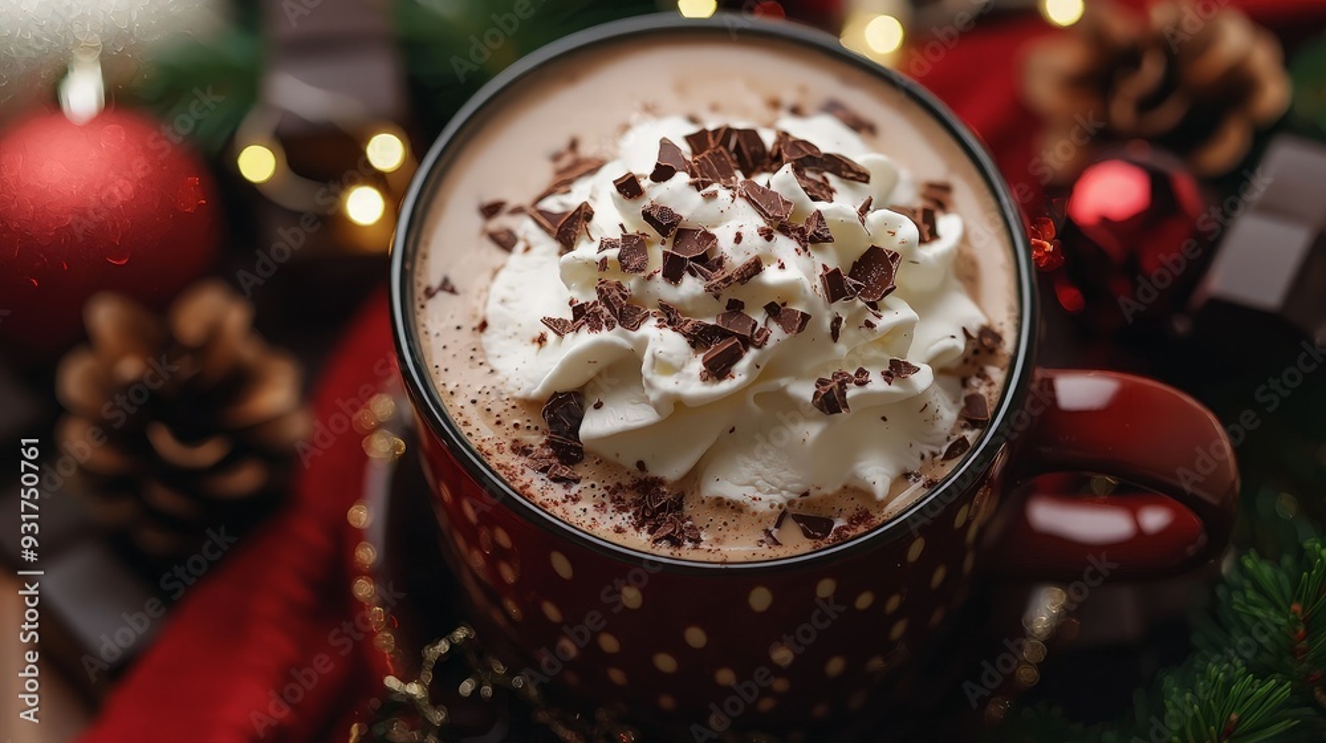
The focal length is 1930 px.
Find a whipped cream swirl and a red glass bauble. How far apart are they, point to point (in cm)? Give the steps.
Whipped cream swirl: pixel (773, 377), depth: about 26.4 cm
Red glass bauble: pixel (1131, 236), depth: about 34.9 cm
Difference across the image: about 7.4 cm
Depth difference = 34.9 - 26.4 = 8.5 cm
Total distance = sqrt(difference across the image^2 + depth difference^2) = sqrt(7.4^2 + 8.5^2) = 11.3 cm
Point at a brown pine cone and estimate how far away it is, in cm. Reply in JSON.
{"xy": [180, 417], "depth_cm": 34.4}
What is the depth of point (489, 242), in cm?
28.9
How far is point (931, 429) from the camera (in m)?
0.271
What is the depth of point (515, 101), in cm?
30.3
